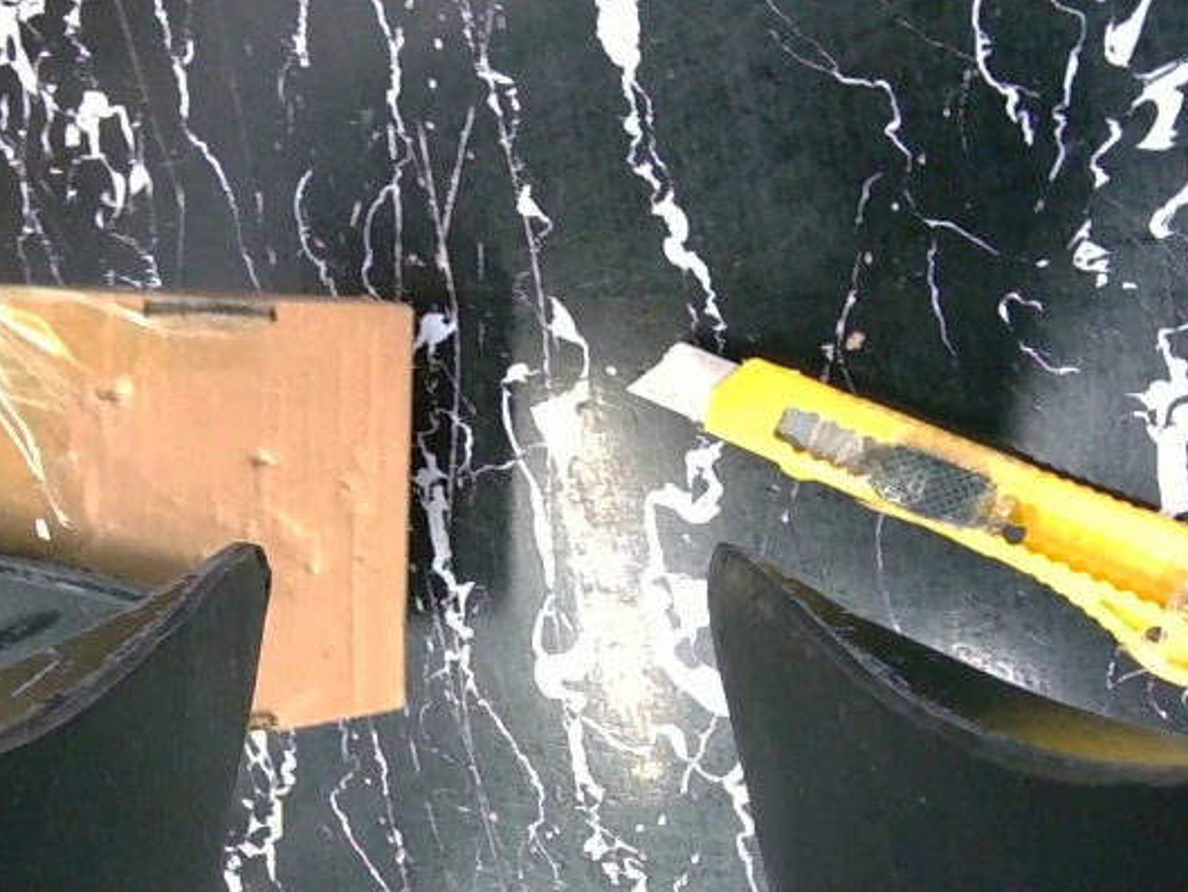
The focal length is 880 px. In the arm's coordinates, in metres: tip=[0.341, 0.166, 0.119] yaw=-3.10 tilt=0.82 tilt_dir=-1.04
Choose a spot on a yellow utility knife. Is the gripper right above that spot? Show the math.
Yellow utility knife: at (1130, 565)
Where the gripper would land: (670, 469)
Offset right in the picture ≈ 0.107 m
Offset up in the picture ≈ -0.013 m
Picture right, in the arm's axes = (cos(yaw), sin(yaw)) = (cos(-3.10), sin(-3.10)) = (-0.999, -0.042)
Picture up, in the arm's axes = (-sin(yaw), cos(yaw)) = (0.042, -0.999)
Move = offset right × picture right + offset up × picture up = 0.107 × (-0.999, -0.042) + (-0.013) × (0.042, -0.999) = (-0.107, 0.008) m
Goal = tip + move = (0.341, 0.166) + (-0.107, 0.008) = (0.234, 0.174) m
Distance to move = √((-0.107)² + 0.008²) = 0.107 m
Lined up (within 0.02 m)? 0.107 ≥ 0.02, so no
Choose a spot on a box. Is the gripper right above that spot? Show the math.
Box: at (147, 430)
Where the gripper would land: (670, 469)
Offset right in the picture ≈ -0.095 m
Offset up in the picture ≈ 0.017 m
Picture right, in the arm's axes = (cos(yaw), sin(yaw)) = (cos(-3.10), sin(-3.10)) = (-0.999, -0.042)
Picture up, in the arm's axes = (-sin(yaw), cos(yaw)) = (0.042, -0.999)
Move = offset right × picture right + offset up × picture up = -0.095 × (-0.999, -0.042) + 0.017 × (0.042, -0.999) = (0.096, -0.013) m
Goal = tip + move = (0.341, 0.166) + (0.096, -0.013) = (0.437, 0.153) m
Distance to move = √(0.096² + (-0.013)²) = 0.097 m
Lined up (within 0.02 m)? 0.097 ≥ 0.02, so no
